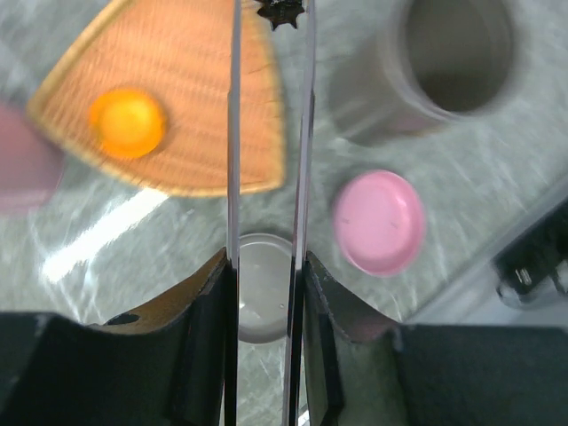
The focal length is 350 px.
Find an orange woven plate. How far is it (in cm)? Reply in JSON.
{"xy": [162, 48], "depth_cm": 33.6}
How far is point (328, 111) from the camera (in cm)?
38.0
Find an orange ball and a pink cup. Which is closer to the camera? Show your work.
Orange ball: at (127, 119), depth ≈ 31.5 cm
Pink cup: at (379, 225), depth ≈ 39.7 cm
Compare the depths: 31.5 < 39.7
Closer to the camera: orange ball
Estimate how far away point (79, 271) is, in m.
0.35
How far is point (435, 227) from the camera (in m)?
0.42
